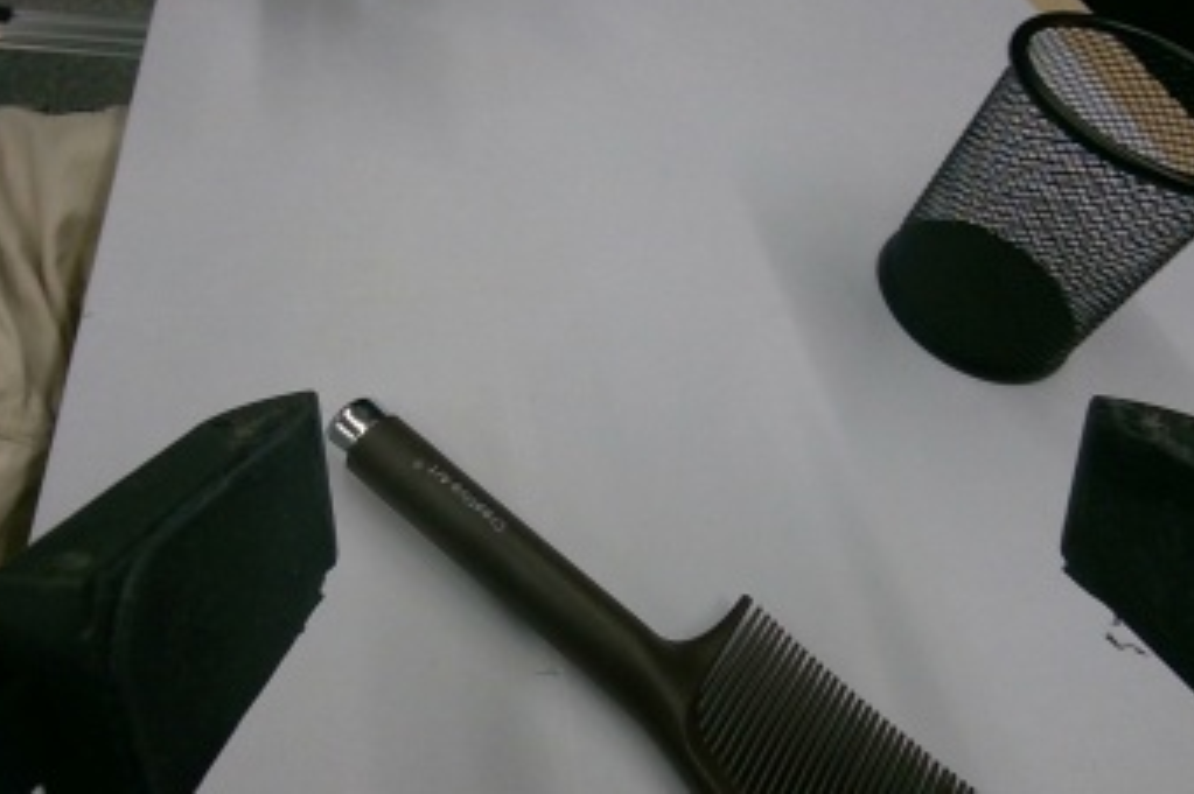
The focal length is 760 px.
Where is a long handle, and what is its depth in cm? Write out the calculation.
Pixel: (593, 631)
Opposite edges: (338, 413), (677, 701)
Apparent size = sqrt((677 - 338)^2 + (701 - 413)^2) = 445 px
Actual size: about 11.1 cm
Depth = focal length * actual size / apparent size = 760 * 11.1 / 445 = 19.0 cm
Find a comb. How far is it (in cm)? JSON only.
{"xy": [761, 725], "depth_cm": 18.5}
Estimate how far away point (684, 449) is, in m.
0.238
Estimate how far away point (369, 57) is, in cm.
32.1
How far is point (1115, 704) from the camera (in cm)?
21.7
